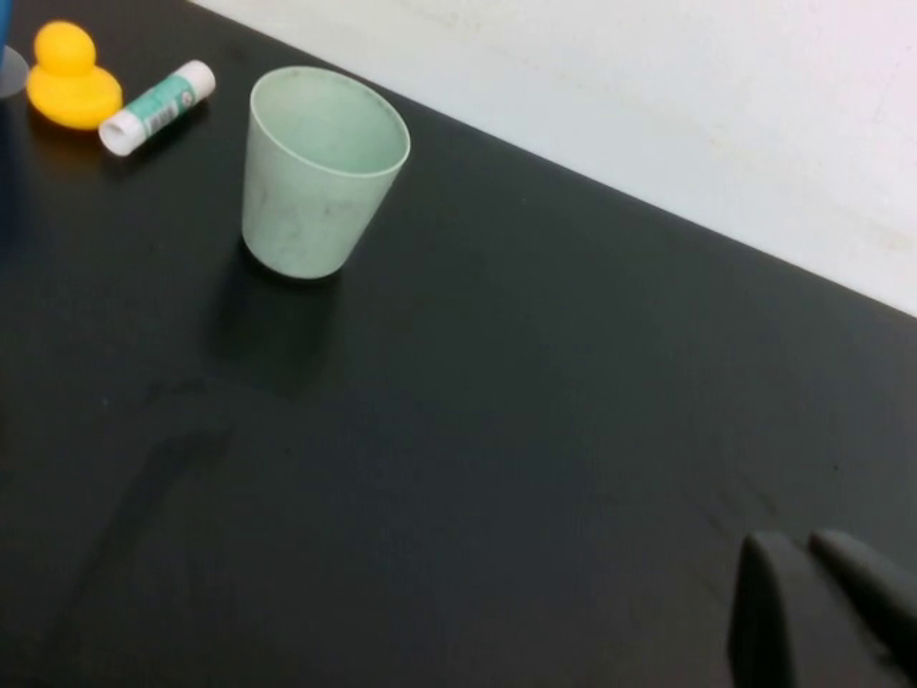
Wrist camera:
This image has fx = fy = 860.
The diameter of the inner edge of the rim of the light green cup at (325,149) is 7.6 cm.
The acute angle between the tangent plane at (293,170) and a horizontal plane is 83°.
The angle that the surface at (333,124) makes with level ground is 69°.
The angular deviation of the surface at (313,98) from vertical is 24°.
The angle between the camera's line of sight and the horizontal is 44°.
